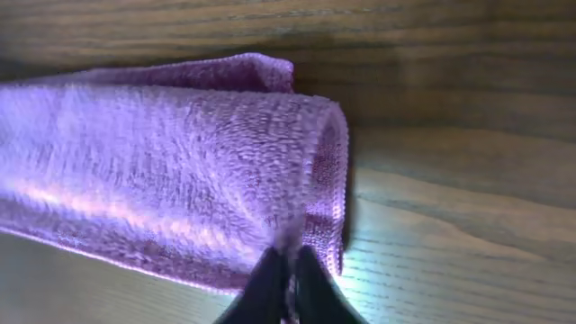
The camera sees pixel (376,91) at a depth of 0.122 metres.
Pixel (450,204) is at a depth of 0.122 metres.
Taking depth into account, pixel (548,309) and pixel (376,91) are 0.113 metres apart.
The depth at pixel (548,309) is 0.119 metres.
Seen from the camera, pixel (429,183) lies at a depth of 0.123 metres.
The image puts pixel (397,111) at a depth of 0.121 metres.
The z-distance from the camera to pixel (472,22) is 0.106 metres.
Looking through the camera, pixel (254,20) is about 0.132 metres away.
